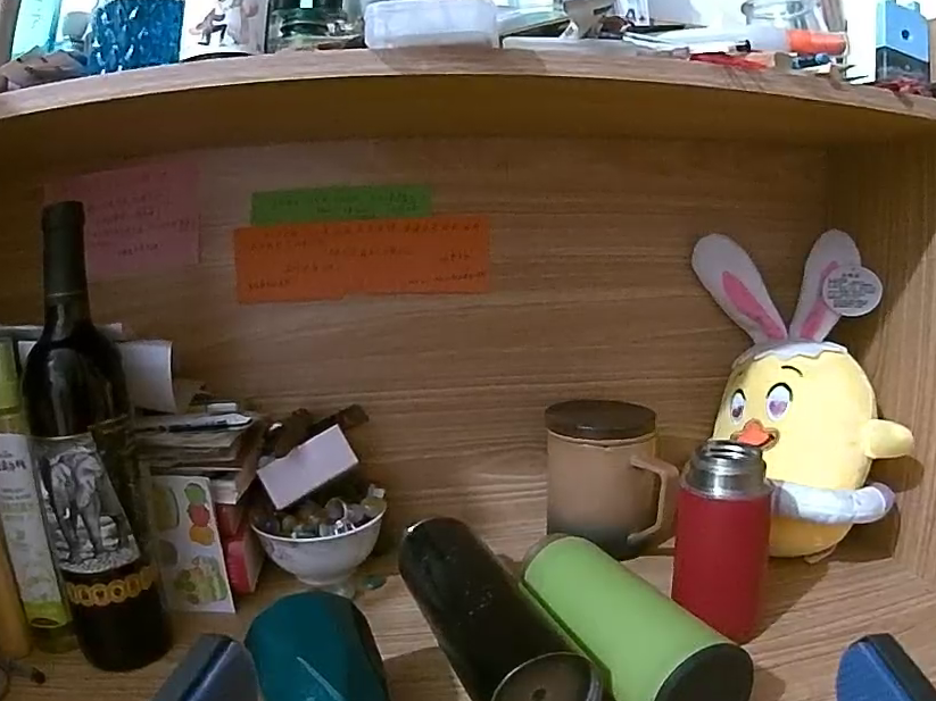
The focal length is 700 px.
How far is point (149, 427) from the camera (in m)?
0.430
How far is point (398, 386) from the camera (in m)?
0.577
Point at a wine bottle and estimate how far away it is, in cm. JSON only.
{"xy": [77, 402], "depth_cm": 33.8}
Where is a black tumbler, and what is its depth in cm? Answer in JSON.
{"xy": [532, 684], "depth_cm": 34.1}
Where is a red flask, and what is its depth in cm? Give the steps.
Pixel: (721, 515)
Edges: (676, 537), (768, 545)
Apparent size = √((768 − 676)² + (545 − 537)²) = 92 px
True size ≈ 5.9 cm
Distance from the camera = focal length × true size / apparent size = 700 × 5.9 / 92 = 44.9 cm
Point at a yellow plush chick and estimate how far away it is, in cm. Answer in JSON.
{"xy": [804, 402], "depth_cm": 51.4}
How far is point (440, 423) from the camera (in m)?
0.594
